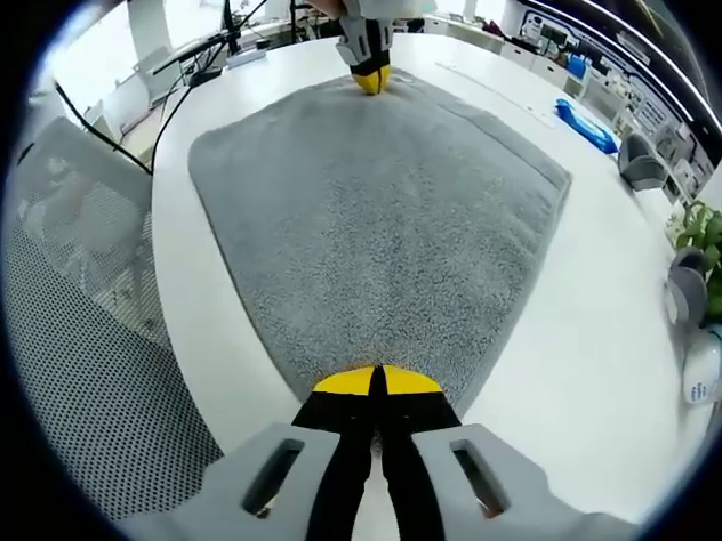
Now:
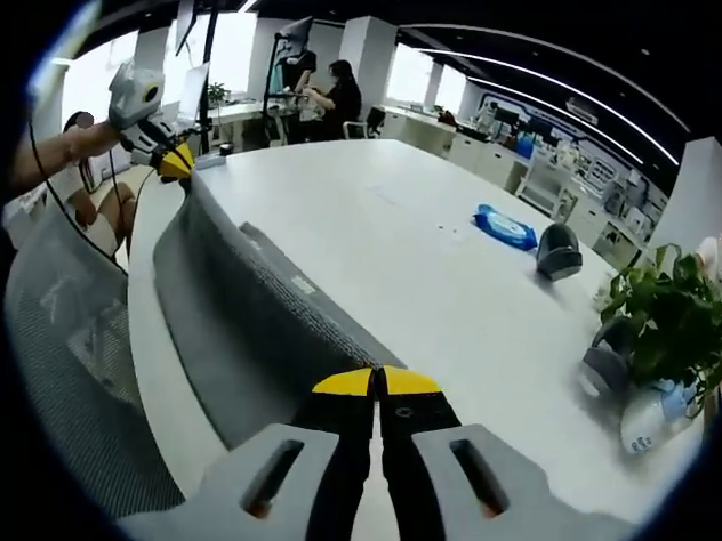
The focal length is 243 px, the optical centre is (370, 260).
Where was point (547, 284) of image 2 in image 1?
[631, 192]
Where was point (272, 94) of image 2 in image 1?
[299, 5]
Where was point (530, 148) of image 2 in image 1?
[582, 69]
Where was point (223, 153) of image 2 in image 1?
[260, 47]
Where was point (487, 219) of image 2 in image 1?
[570, 112]
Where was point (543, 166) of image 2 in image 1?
[597, 87]
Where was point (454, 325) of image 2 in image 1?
[574, 202]
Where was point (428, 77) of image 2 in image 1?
out of view
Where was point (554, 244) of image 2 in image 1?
[635, 154]
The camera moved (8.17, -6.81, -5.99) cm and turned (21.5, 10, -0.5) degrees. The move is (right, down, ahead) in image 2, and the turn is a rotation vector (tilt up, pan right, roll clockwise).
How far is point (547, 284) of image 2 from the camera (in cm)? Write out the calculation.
Match in image 1: (631, 192)
Lens distortion: too large to triangulate
Estimated depth ≈ 42.0 cm
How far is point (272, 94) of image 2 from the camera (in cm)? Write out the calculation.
Match in image 1: (299, 5)
Lens distortion: too large to triangulate
Estimated depth ≈ 150.5 cm
